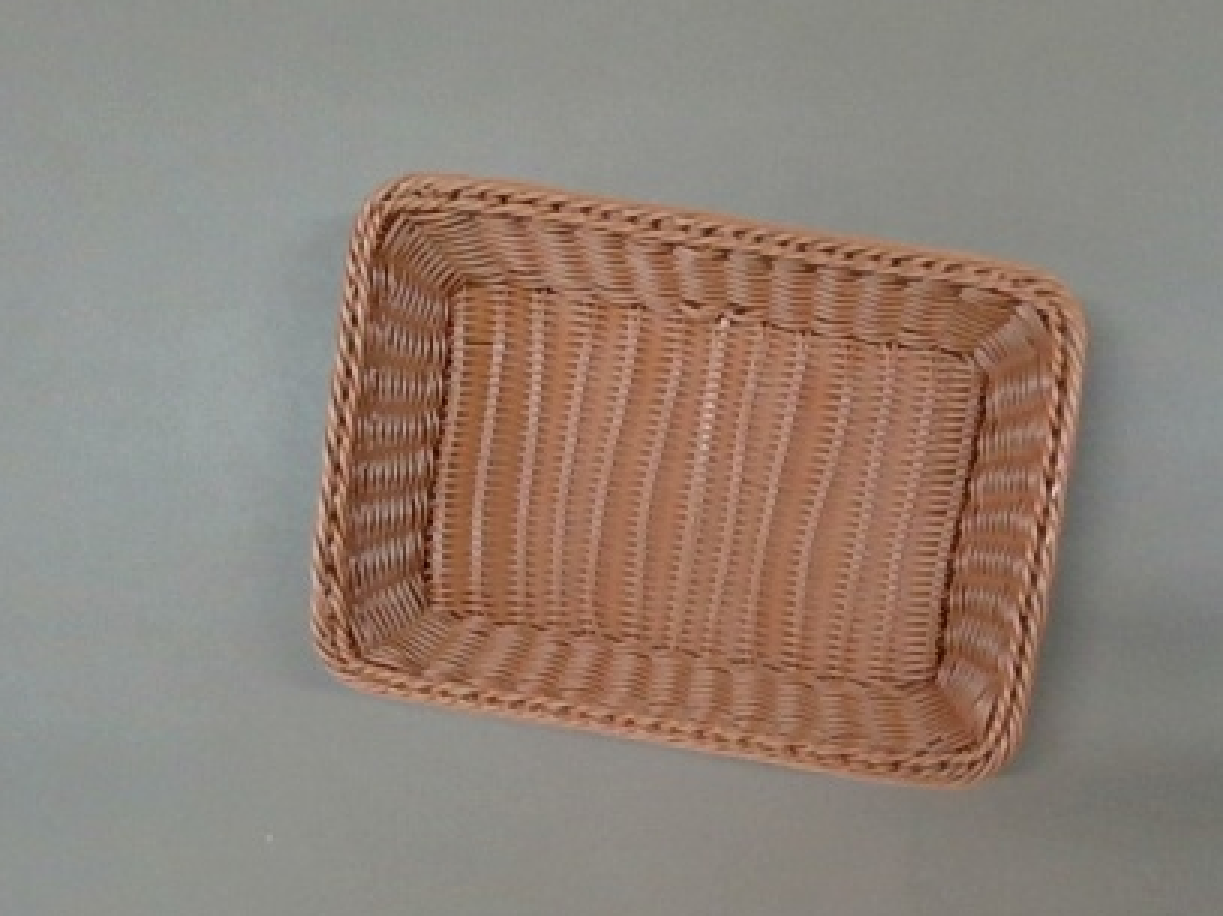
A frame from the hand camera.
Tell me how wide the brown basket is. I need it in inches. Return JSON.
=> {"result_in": 13.6}
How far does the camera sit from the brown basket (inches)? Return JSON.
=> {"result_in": 23.7}
